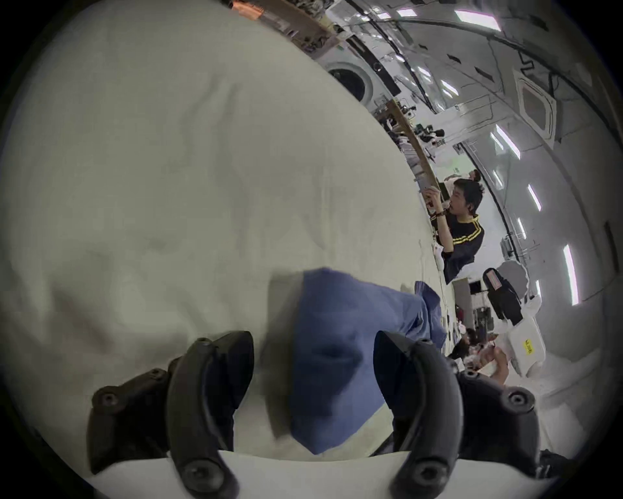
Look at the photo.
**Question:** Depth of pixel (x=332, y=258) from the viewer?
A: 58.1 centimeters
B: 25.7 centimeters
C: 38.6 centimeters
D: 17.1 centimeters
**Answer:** D

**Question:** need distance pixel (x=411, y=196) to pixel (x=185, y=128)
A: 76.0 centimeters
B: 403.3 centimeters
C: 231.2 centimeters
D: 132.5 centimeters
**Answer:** A

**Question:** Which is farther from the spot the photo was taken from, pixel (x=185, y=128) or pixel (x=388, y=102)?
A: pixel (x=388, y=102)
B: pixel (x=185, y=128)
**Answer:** A

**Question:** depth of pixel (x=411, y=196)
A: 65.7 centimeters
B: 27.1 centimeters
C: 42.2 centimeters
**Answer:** A

